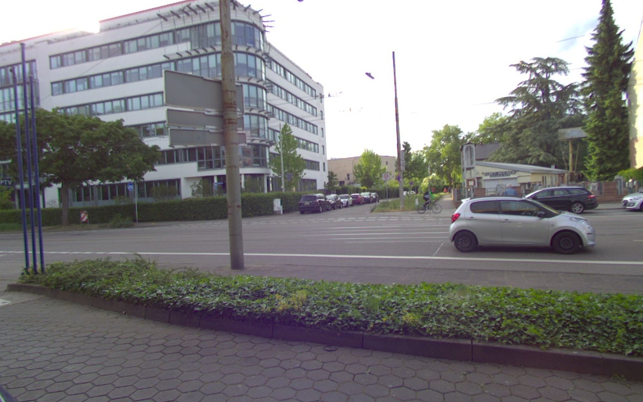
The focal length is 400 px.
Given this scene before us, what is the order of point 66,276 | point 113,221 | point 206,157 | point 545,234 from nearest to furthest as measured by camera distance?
point 66,276, point 545,234, point 113,221, point 206,157

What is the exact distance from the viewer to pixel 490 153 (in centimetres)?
7676

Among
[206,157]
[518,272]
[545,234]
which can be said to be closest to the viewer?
[518,272]

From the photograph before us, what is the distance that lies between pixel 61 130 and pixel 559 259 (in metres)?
32.2

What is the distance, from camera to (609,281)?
21.7 ft

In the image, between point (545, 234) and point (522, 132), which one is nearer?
point (545, 234)

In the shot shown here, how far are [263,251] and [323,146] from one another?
61.7 metres

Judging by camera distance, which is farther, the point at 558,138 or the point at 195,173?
the point at 558,138

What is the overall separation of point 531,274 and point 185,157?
132 feet

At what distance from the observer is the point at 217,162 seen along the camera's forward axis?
4874 cm

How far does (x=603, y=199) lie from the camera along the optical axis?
25792 millimetres

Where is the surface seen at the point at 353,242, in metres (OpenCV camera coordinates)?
(1.10, 1.38, 13.75)

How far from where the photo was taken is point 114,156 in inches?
1207

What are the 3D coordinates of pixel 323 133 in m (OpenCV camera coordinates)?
(0.34, -12.26, 73.99)

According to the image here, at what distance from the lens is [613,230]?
13383mm

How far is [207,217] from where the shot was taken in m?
32.3

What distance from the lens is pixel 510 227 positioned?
403 inches

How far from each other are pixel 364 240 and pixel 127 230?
20356mm

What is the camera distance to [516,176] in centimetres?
4112

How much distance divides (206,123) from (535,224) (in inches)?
329

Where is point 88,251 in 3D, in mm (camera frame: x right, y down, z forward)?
(-9352, 1956, 15939)

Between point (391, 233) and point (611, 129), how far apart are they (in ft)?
113

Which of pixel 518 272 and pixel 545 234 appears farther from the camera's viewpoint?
pixel 545 234
